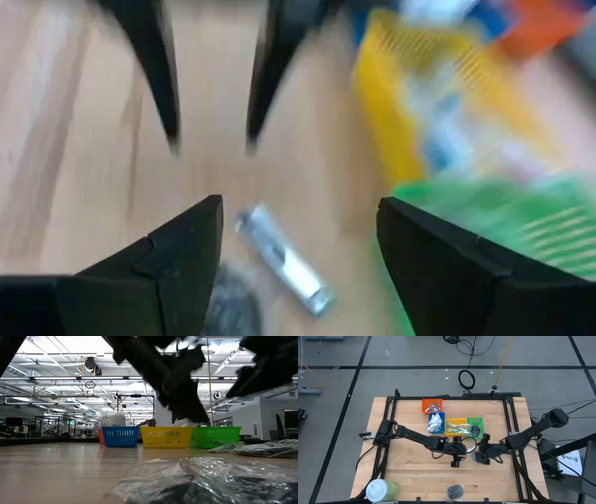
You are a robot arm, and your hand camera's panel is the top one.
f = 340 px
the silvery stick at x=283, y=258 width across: 0.8 in
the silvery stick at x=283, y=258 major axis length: 3.2 in
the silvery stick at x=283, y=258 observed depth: 8.5 in
